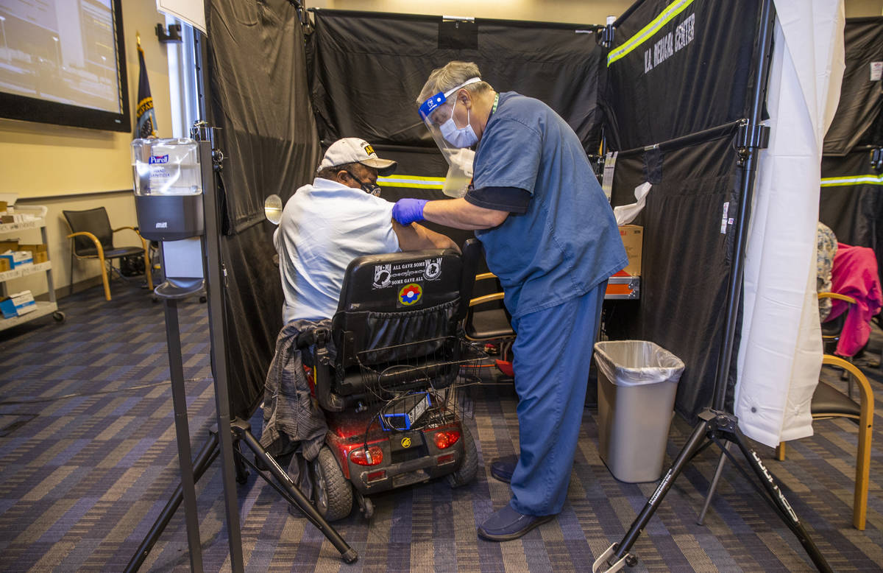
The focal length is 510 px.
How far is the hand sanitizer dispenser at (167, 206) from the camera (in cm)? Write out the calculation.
Edges: (165, 138), (174, 291)
Actual span ≈ 29.0 cm
Apparent span = √((174 − 165)² + (291 − 138)²) = 153 px
Depth = focal length × actual span / apparent span = 510 × 29.0 / 153 = 96.7 cm
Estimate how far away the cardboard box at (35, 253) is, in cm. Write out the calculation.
Edges: (17, 249), (47, 248)
Actual span ≈ 21.9 cm
Apparent span = √((47 − 17)² + (249 − 248)²) = 30 px
Depth = focal length × actual span / apparent span = 510 × 21.9 / 30 = 372.3 cm
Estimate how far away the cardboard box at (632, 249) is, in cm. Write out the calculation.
Edges: (630, 224), (633, 276)
Actual span ≈ 23.7 cm
Apparent span = √((633 − 630)² + (276 − 224)²) = 52 px
Depth = focal length × actual span / apparent span = 510 × 23.7 / 52 = 232.4 cm
